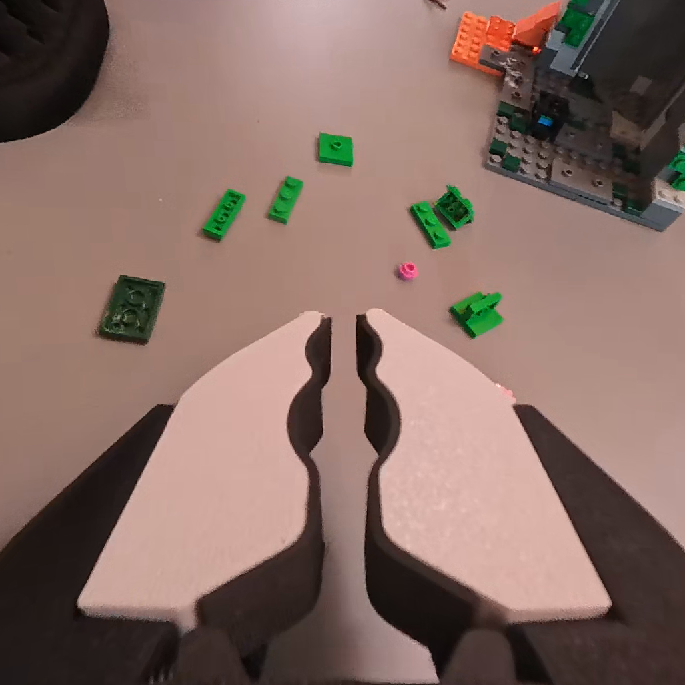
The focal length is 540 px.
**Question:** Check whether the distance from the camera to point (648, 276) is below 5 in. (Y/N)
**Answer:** N

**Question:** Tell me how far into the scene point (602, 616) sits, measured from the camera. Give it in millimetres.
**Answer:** The distance from the camera to point (602, 616) is 62 mm.

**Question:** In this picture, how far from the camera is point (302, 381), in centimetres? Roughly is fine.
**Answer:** From where the picture was taken, point (302, 381) is about 10 cm away.

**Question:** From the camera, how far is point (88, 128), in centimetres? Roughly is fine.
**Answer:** Along the camera's viewing axis, point (88, 128) is 23 cm out.

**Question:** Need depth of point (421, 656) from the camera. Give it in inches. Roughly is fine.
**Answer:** Point (421, 656) appears at a camera distance of 6 in.

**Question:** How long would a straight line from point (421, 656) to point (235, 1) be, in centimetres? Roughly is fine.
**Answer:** The real-world distance between point (421, 656) and point (235, 1) is approximately 32 cm.

